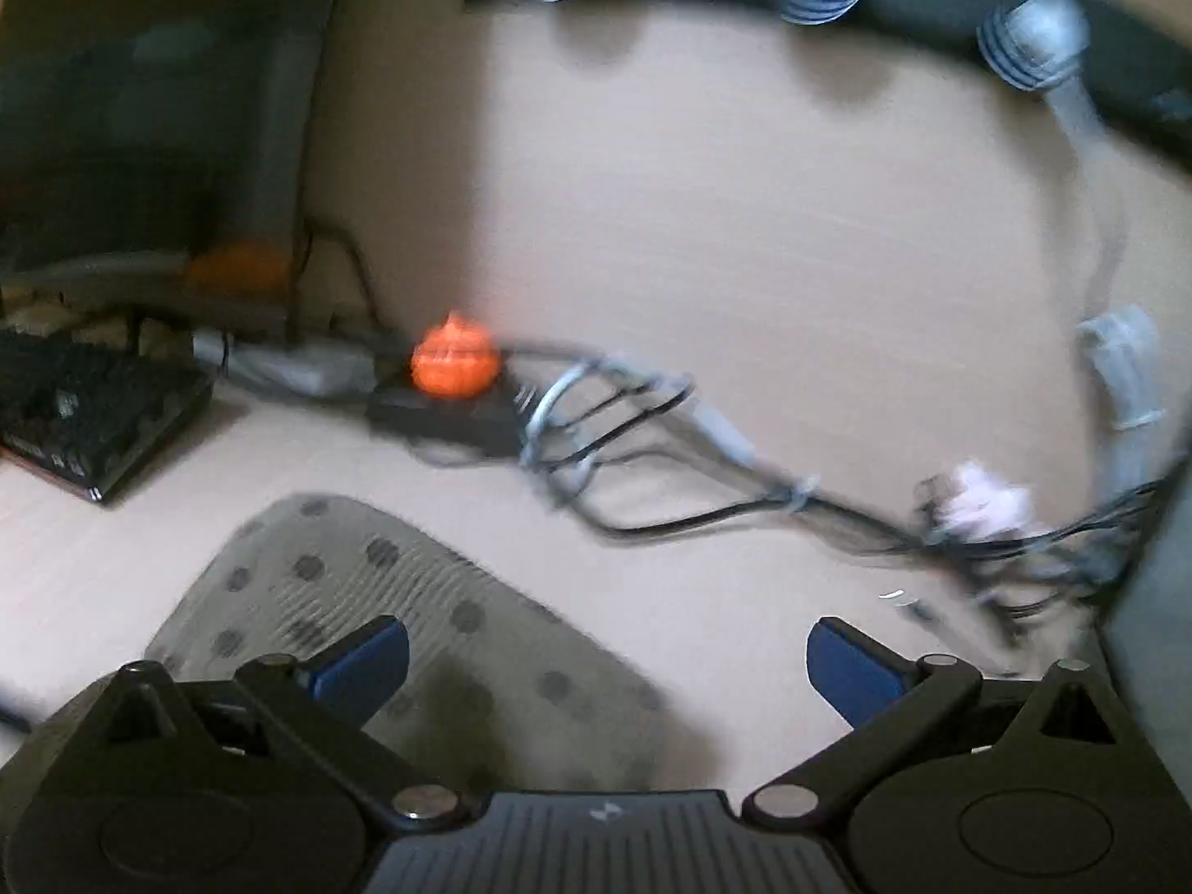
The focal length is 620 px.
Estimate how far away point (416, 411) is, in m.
0.383
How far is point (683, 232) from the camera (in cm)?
33.5
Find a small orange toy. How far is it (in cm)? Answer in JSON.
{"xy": [457, 361], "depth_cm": 38.2}
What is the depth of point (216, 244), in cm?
29.8
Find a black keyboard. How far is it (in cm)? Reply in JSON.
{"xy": [84, 413], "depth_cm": 31.4}
